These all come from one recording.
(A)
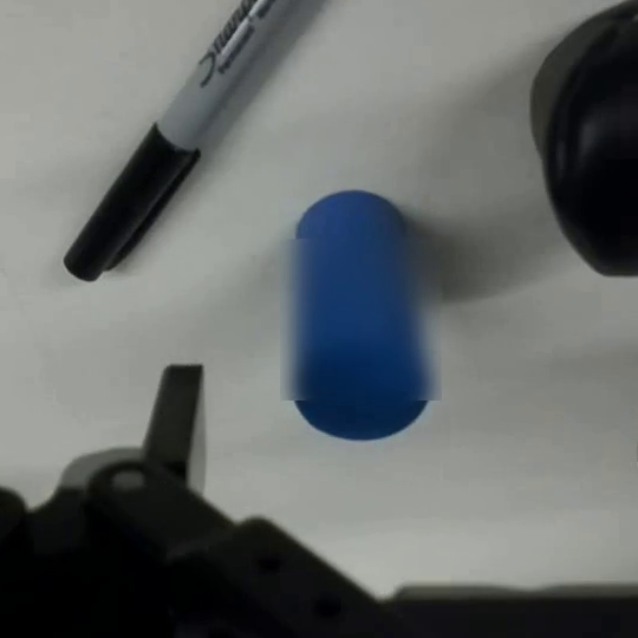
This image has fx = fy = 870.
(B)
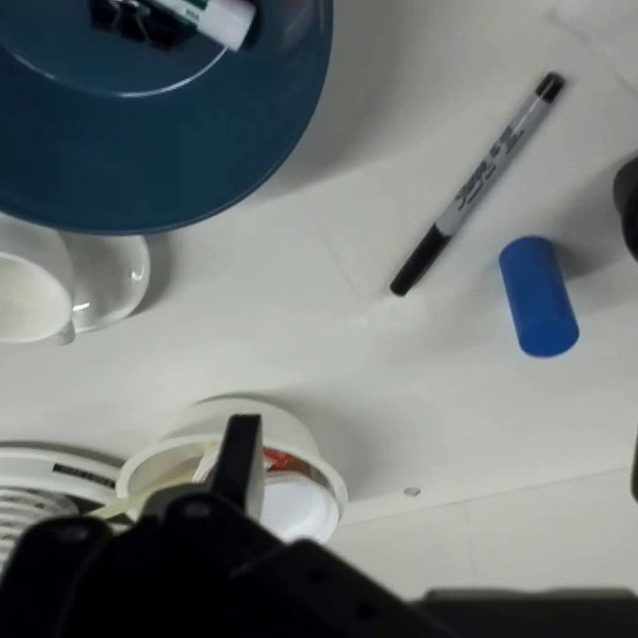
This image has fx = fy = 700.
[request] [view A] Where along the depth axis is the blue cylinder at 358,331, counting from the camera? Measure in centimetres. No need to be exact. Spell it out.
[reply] Seventeen centimetres
